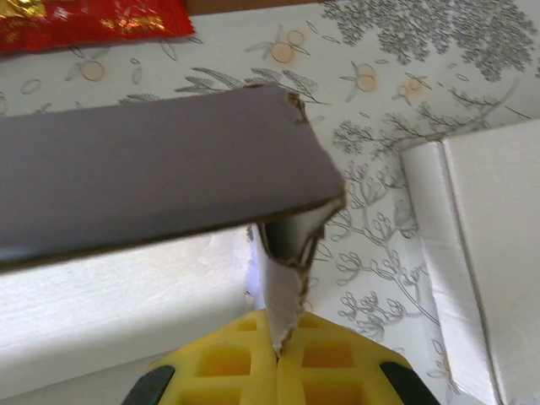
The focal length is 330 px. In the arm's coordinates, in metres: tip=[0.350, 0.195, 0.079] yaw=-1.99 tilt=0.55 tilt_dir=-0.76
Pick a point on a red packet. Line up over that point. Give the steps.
Red packet: pixel (84, 18)
Going straight down, the gripper lands at: (248, 290)
Gap right in the picture ≈ -0.069 m
Gap up in the picture ≈ 0.115 m
Picture right, in the arm's axes = (cos(yaw), sin(yaw)) = (cos(-1.99), sin(-1.99)) = (-0.407, -0.913)
Picture up, in the arm's axes = (-sin(yaw), cos(yaw)) = (0.913, -0.407)
Move = gap right × picture right + gap up × picture up = -0.069 × (-0.407, -0.913) + 0.115 × (0.913, -0.407) = (0.133, 0.016) m
Target = tip + move = (0.350, 0.195) + (0.133, 0.016) = (0.483, 0.211) m
Length of the move = √(0.133² + 0.016²) = 0.134 m
Lined up to begin with (within 0.02 m)? 0.134 ≥ 0.02, so no
